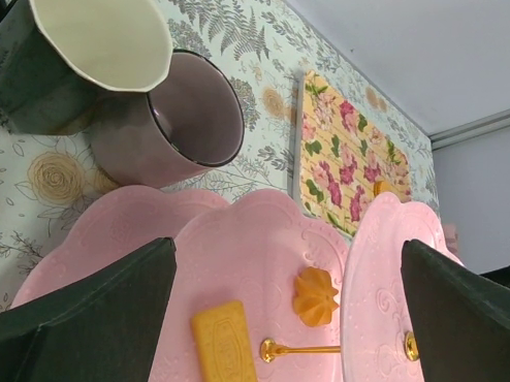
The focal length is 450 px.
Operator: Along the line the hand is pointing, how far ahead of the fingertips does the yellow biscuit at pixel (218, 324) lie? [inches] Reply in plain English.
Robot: The approach depth from the fingertips to the yellow biscuit at pixel (218, 324) is about 0.8 in.
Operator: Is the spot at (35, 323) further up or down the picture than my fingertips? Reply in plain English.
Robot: In the picture, the spot at (35, 323) appears further down.
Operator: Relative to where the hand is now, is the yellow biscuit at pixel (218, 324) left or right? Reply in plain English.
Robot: Horizontally, the yellow biscuit at pixel (218, 324) is offset from the gripper to the left.
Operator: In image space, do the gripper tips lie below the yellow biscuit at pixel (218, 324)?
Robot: No.
